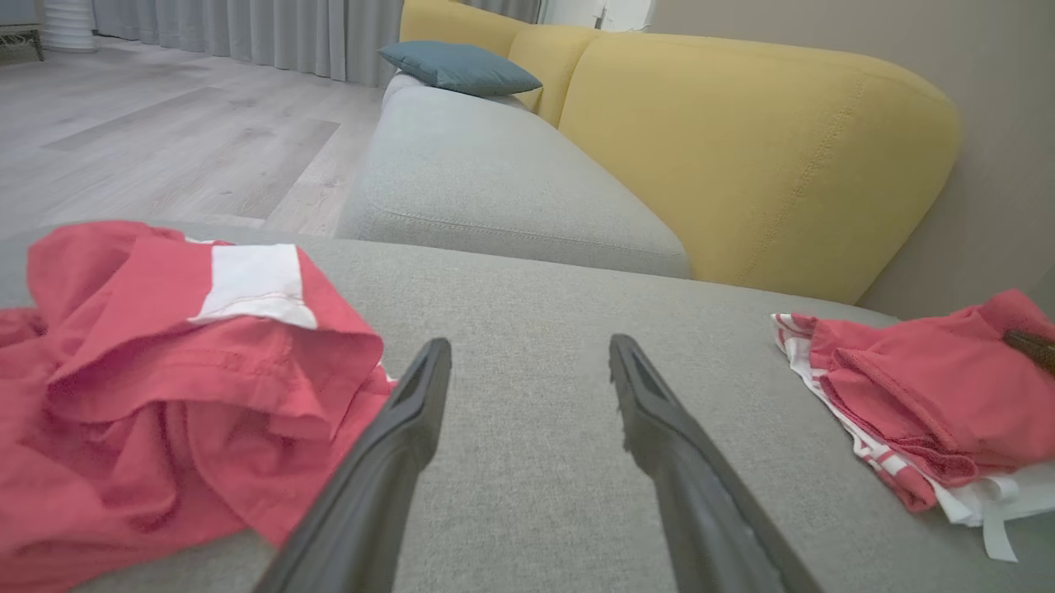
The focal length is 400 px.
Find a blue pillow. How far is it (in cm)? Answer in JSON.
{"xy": [456, 67], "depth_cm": 141.8}
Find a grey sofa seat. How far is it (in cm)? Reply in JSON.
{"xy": [474, 182], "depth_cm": 60.7}
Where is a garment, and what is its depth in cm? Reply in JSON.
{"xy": [195, 385], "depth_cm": 12.7}
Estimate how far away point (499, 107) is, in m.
1.29
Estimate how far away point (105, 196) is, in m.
0.97
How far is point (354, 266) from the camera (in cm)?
32.0
